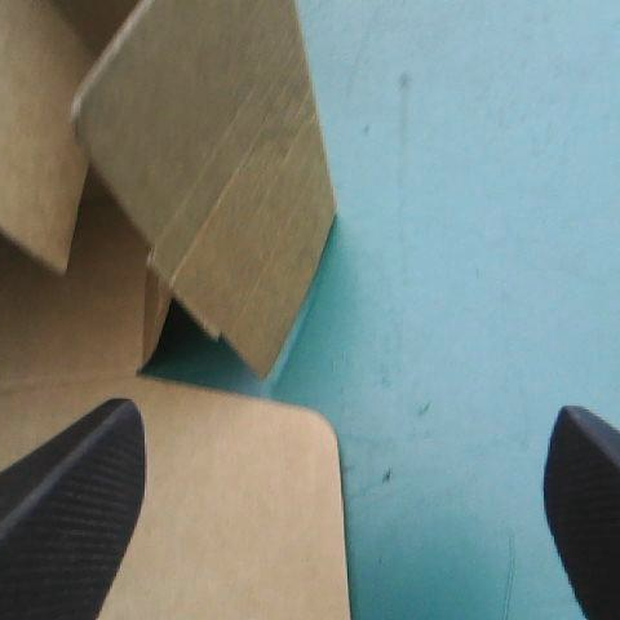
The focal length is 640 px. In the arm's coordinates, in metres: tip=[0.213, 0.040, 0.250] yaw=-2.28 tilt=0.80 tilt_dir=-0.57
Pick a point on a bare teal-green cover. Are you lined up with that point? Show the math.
Bare teal-green cover: pixel (536, 233)
Going straight down, the gripper lands at: (394, 520)
Offset right in the picture ≈ 0.074 m
Offset up in the picture ≈ 0.137 m
Picture right, in the arm's axes = (cos(yaw), sin(yaw)) = (cos(-2.28), sin(-2.28)) = (-0.651, -0.759)
Picture up, in the arm's axes = (-sin(yaw), cos(yaw)) = (0.759, -0.651)
Move = offset right × picture right + offset up × picture up = 0.074 × (-0.651, -0.759) + 0.137 × (0.759, -0.651) = (0.056, -0.145) m
Goal = tip + move = (0.213, 0.040) + (0.056, -0.145) = (0.269, -0.105) m
Length of the move = √(0.056² + (-0.145)²) = 0.155 m
Lined up (within 0.02 m)? 0.155 ≥ 0.02, so no
